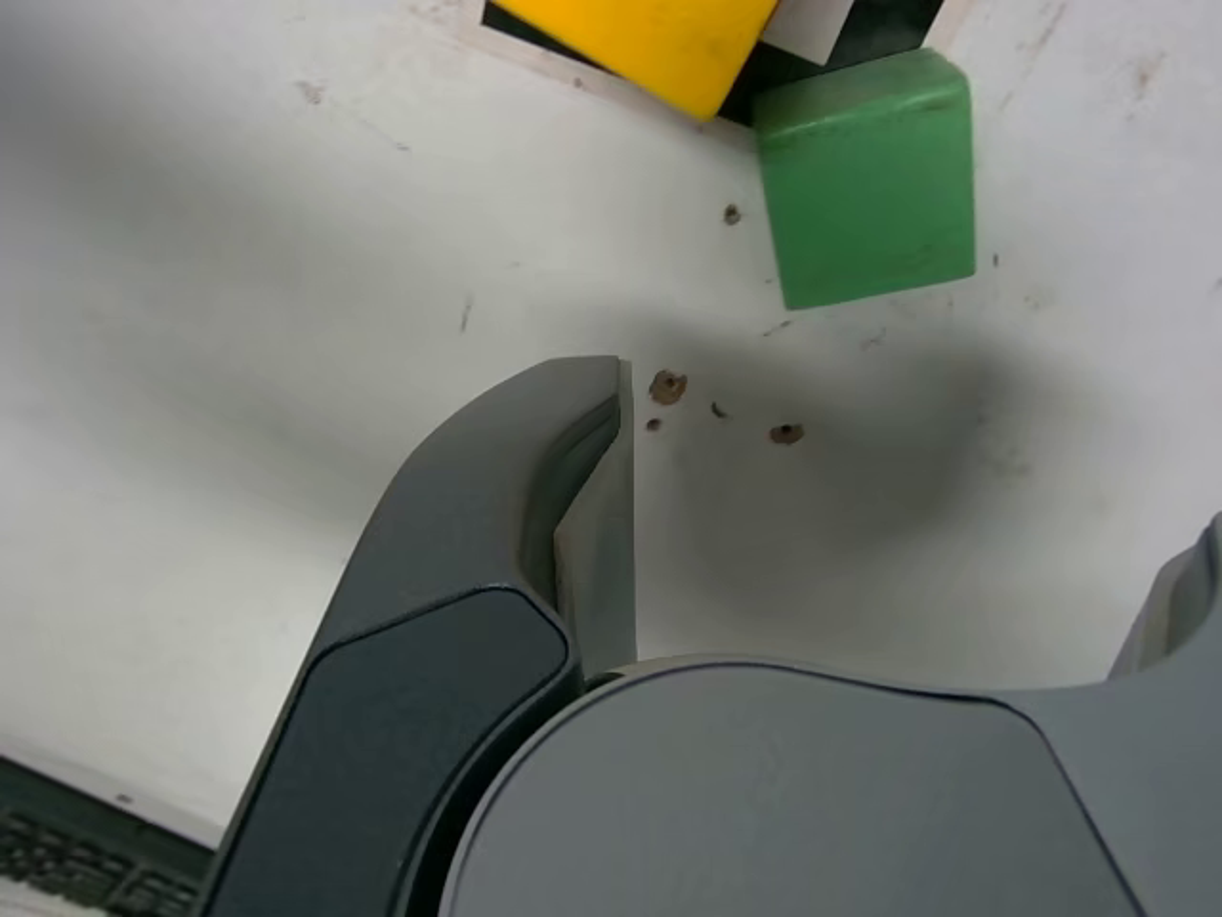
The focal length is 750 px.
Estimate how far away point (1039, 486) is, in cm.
22.7
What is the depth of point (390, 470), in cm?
26.4
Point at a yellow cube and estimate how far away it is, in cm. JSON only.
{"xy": [684, 48], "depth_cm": 10.2}
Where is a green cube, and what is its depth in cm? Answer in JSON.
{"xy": [863, 144], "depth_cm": 14.3}
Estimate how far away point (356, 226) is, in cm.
21.1
